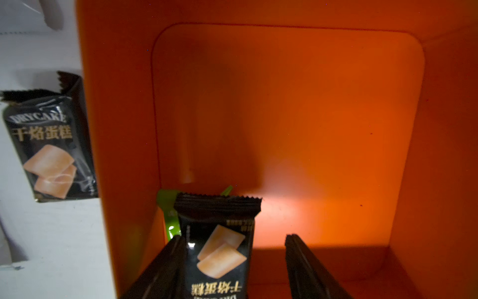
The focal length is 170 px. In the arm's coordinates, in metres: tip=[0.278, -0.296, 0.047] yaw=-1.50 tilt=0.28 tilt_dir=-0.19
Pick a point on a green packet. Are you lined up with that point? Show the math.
Green packet: at (175, 228)
Where the gripper would land: (236, 241)
Error right in the image ≈ -0.037 m
Error up in the image ≈ 0.003 m
Image right, in the arm's axes = (cos(yaw), sin(yaw)) = (cos(-1.50), sin(-1.50)) = (0.071, -0.997)
Image up, in the arm's axes = (-sin(yaw), cos(yaw)) = (0.997, 0.071)
Move = error right × image right + error up × image up = -0.037 × (0.071, -0.997) + 0.003 × (0.997, 0.071) = (0.000, 0.037) m
Goal = tip + move = (0.278, -0.296) + (0.000, 0.037) = (0.278, -0.259) m
Length of the move = √(0.000² + 0.037²) = 0.037 m
Lined up (within 0.02 m)? 0.037 ≥ 0.02, so no
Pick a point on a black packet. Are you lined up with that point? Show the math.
Black packet: at (43, 115)
Where the gripper would land: (236, 241)
Error right in the image ≈ -0.108 m
Error up in the image ≈ 0.066 m
Image right, in the arm's axes = (cos(yaw), sin(yaw)) = (cos(-1.50), sin(-1.50)) = (0.071, -0.997)
Image up, in the arm's axes = (-sin(yaw), cos(yaw)) = (0.997, 0.071)
Move = error right × image right + error up × image up = -0.108 × (0.071, -0.997) + 0.066 × (0.997, 0.071) = (0.058, 0.112) m
Goal = tip + move = (0.278, -0.296) + (0.058, 0.112) = (0.336, -0.184) m
Length of the move = √(0.058² + 0.112²) = 0.126 m
Lined up (within 0.02 m)? 0.126 ≥ 0.02, so no
